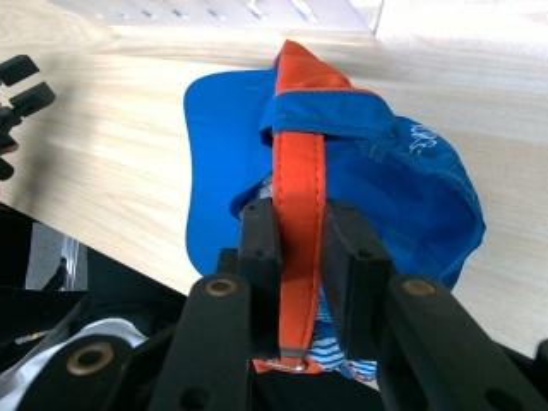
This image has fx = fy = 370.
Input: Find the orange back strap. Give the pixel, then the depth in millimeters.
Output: 298,180, 113 mm
